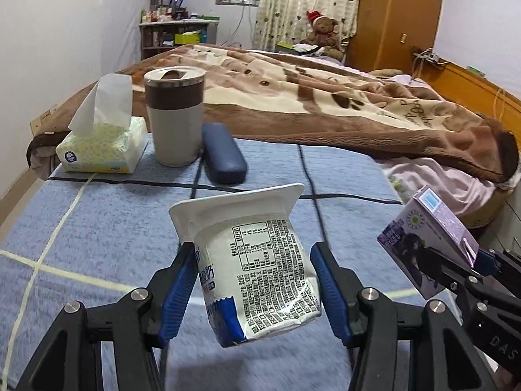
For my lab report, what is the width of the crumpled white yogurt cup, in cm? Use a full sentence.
Measured across, the crumpled white yogurt cup comes to 4.8cm.

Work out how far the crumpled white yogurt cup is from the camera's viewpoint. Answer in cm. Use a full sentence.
Judging by eye, the crumpled white yogurt cup is 9.2cm from the camera.

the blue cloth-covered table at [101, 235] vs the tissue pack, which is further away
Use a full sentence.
Given the blue cloth-covered table and the tissue pack, the farther one from the lens is the tissue pack.

